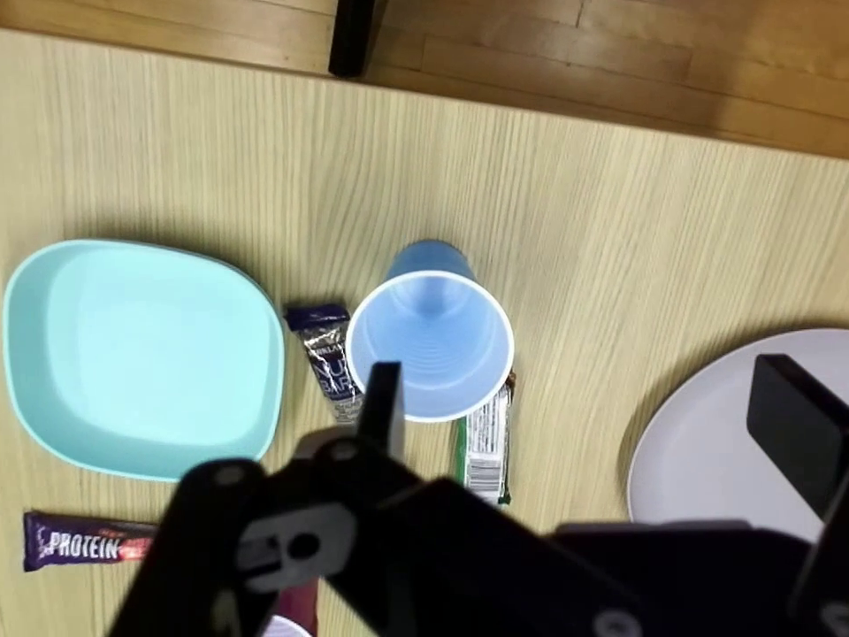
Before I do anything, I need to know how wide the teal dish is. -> 0.185 meters
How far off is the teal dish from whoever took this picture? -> 0.473 meters
